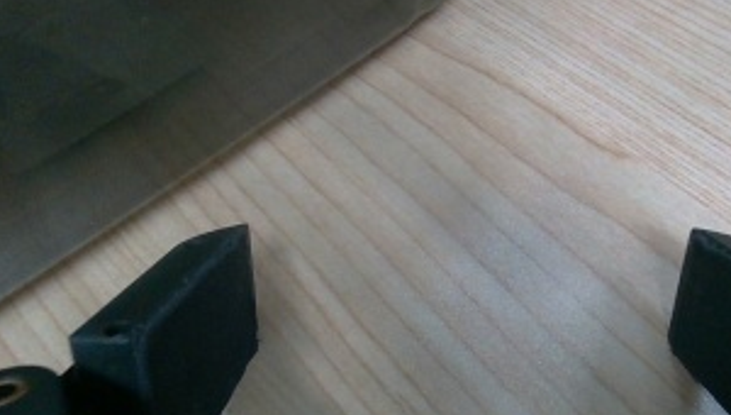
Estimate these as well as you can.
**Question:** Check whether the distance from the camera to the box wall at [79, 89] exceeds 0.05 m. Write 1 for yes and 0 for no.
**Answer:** 1

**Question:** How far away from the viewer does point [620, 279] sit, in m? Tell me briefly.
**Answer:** Close to 0.102 m.

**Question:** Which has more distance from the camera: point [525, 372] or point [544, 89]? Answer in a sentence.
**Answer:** Point [544, 89] is the more distant one.

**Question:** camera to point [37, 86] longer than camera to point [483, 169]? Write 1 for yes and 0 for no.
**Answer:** 0

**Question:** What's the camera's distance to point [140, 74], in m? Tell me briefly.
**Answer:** 0.092 m from the camera.

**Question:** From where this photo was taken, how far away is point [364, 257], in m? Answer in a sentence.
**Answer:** I'd estimate 0.109 m.

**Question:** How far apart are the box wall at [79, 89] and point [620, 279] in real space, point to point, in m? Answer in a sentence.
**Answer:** I'd say 0.102 m.

